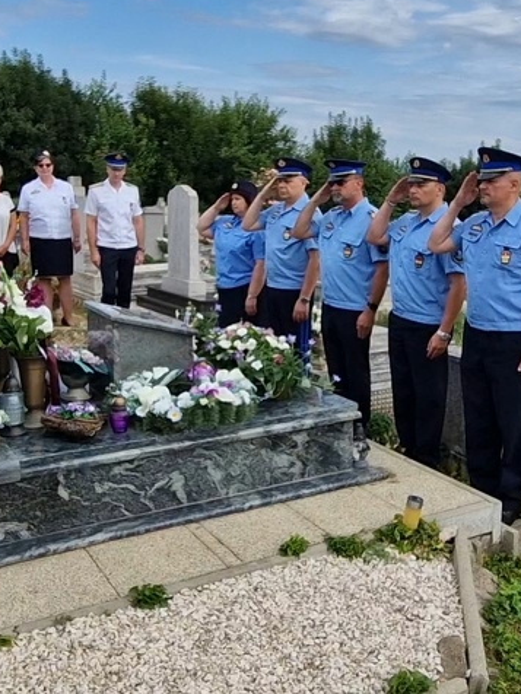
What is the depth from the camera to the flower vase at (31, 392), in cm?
356.6
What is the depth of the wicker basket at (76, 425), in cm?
329.7
